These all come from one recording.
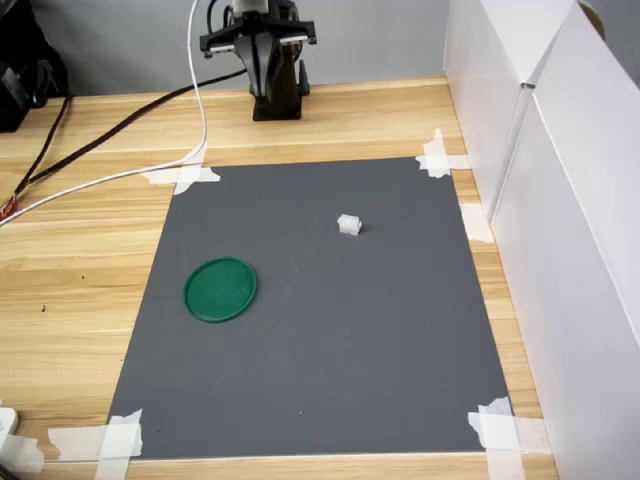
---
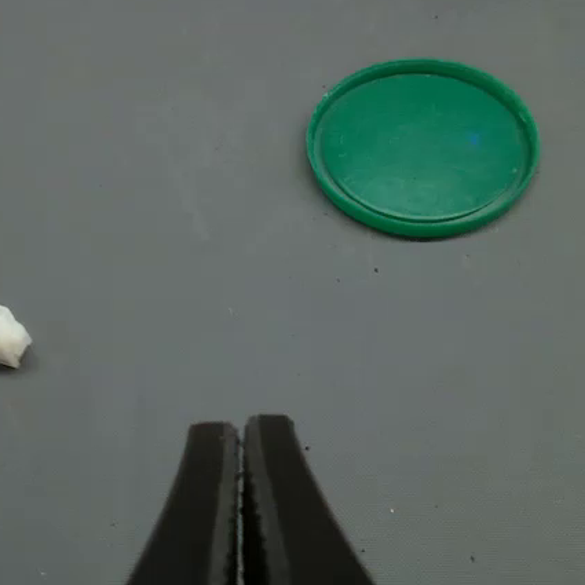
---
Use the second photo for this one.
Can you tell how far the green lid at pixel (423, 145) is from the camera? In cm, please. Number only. 32.9
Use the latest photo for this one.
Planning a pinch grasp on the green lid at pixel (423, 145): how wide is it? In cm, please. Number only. 8.7
